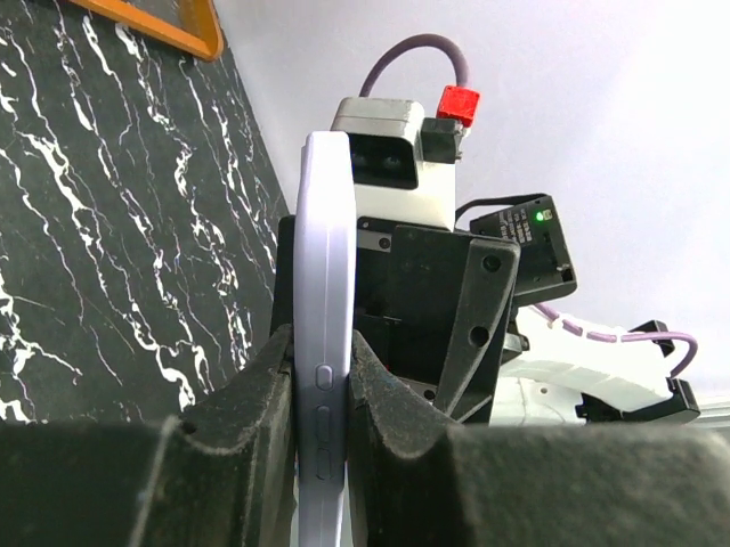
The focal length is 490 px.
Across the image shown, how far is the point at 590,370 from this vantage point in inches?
16.90

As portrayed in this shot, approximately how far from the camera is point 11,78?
0.338m

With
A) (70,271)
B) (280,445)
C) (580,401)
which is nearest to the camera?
(280,445)

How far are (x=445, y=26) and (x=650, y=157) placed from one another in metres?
0.325

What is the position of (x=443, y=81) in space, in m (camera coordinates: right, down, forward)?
(0.107, -0.266, 0.695)

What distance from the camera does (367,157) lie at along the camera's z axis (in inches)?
9.56

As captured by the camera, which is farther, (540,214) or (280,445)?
(540,214)

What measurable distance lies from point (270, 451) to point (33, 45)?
1.414 feet

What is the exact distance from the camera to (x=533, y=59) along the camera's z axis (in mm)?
666

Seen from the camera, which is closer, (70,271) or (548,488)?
(548,488)

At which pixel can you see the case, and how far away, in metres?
[325, 251], 0.098 metres

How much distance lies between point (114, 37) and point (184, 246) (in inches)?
8.36

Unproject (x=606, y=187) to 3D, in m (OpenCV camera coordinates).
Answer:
(0.332, -0.119, 0.707)

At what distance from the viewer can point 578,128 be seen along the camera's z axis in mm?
685

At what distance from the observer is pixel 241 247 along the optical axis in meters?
0.599

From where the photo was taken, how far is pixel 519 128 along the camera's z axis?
69.8 cm

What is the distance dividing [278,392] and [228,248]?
503mm

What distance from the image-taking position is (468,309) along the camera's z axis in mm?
225
